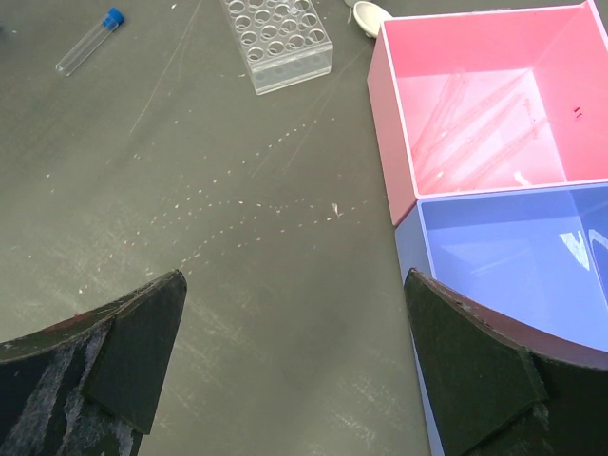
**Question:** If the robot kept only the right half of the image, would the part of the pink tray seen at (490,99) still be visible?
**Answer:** yes

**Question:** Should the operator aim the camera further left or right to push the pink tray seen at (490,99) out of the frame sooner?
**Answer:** left

